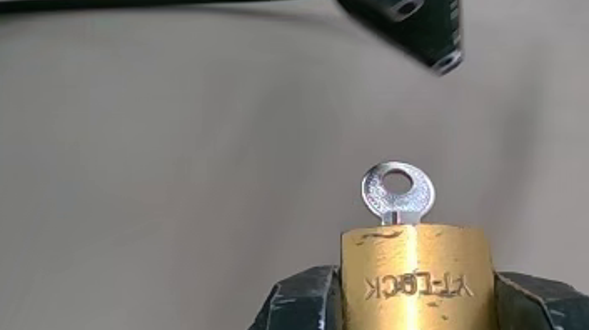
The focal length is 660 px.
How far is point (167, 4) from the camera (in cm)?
29.8
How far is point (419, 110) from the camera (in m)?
0.280
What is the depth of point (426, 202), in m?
0.112
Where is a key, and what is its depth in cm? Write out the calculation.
Pixel: (394, 189)
Opposite edges: (361, 193), (434, 193)
Span in pixels = 434 − 361 = 73 px
Actual span ≈ 1.3 cm
Depth = focal length × actual span ÷ span in pixels = 660 × 1.3 ÷ 73 = 11.8 cm
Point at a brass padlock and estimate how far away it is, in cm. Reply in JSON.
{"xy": [414, 302], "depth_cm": 9.7}
